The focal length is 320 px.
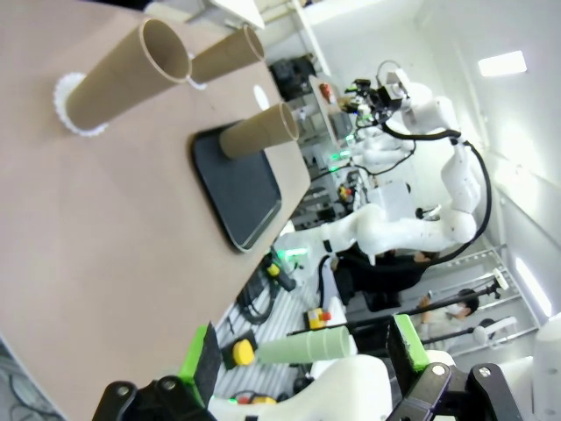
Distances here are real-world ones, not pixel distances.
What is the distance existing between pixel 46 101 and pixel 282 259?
3.091ft

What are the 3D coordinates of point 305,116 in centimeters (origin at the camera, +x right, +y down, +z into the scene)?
(18.1, -76.7, 241.4)

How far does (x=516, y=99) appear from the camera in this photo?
7.906 feet

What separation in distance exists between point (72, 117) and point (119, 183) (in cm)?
11.3

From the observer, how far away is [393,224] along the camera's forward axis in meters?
1.03

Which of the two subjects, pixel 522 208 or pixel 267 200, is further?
pixel 522 208

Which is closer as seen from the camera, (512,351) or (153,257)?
(153,257)

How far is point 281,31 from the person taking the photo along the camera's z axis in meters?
3.65

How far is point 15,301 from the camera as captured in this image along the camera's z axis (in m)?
0.22

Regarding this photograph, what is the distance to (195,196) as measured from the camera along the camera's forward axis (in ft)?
1.82

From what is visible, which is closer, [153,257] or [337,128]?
[153,257]

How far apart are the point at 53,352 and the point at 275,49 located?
4.30m

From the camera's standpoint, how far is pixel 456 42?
124.66 inches

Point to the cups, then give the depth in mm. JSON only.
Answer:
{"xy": [124, 74], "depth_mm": 282}

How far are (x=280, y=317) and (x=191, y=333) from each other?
63.3cm

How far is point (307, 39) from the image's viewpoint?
3.66 meters

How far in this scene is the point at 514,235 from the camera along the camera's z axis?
10.814ft

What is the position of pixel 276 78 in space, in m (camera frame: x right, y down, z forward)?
(-0.067, -1.601, 3.536)
